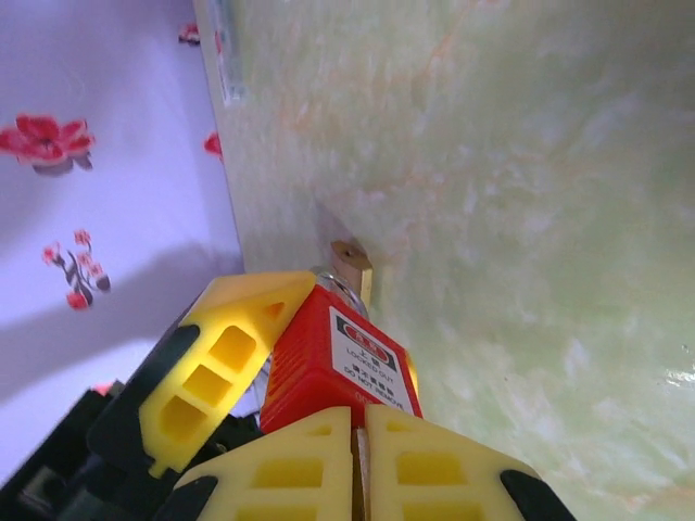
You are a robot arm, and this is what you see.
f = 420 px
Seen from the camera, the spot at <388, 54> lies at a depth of 9.4 in.
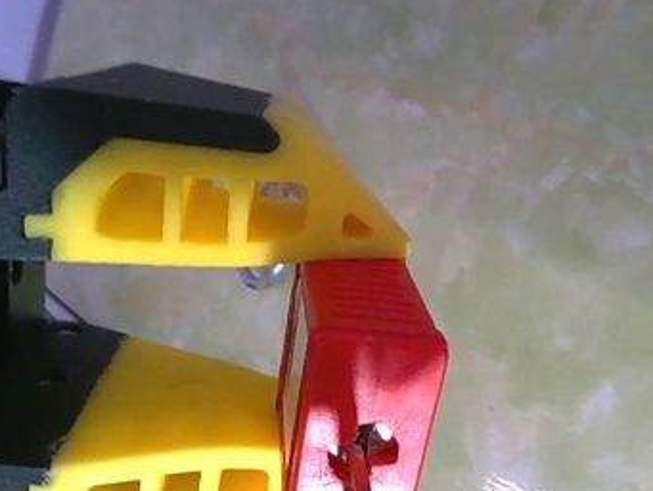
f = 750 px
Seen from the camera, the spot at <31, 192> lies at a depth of 4.3 in.
